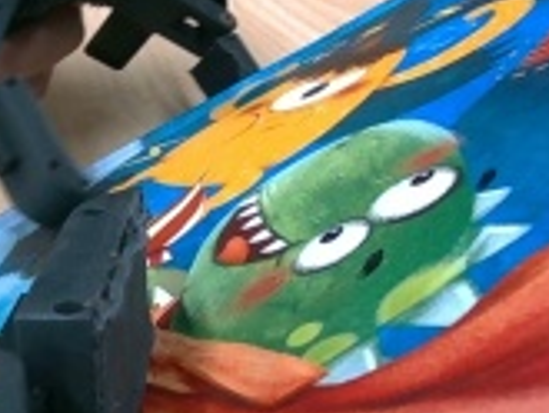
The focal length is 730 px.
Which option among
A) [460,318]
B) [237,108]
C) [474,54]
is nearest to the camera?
[460,318]

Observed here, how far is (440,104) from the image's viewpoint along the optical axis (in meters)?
0.166

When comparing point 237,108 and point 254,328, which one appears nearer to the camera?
point 254,328

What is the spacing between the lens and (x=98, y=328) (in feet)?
0.241

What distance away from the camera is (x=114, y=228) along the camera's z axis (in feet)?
0.310

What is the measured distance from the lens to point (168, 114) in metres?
0.306

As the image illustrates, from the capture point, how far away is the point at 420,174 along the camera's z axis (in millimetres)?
128

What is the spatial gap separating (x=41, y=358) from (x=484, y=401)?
44 mm

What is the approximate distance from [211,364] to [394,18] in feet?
0.578

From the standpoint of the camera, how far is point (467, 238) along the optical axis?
9.4 cm

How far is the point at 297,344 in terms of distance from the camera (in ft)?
0.304

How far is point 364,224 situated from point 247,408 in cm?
4.3

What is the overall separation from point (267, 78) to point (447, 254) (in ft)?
0.566

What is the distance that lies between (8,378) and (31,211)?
0.138 meters

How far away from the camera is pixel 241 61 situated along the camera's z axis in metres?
0.270

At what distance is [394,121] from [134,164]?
0.103 m

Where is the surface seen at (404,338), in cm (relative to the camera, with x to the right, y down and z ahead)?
(1.5, 1.5, 8.4)

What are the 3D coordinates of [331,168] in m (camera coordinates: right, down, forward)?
(0.013, -0.009, 0.164)

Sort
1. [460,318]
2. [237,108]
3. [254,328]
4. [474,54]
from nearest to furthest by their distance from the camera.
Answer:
[460,318] → [254,328] → [474,54] → [237,108]

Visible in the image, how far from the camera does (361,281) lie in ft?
0.321

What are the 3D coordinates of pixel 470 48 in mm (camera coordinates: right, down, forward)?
(50, -41, 189)

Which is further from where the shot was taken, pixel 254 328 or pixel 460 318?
pixel 254 328

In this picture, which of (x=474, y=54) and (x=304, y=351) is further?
(x=474, y=54)
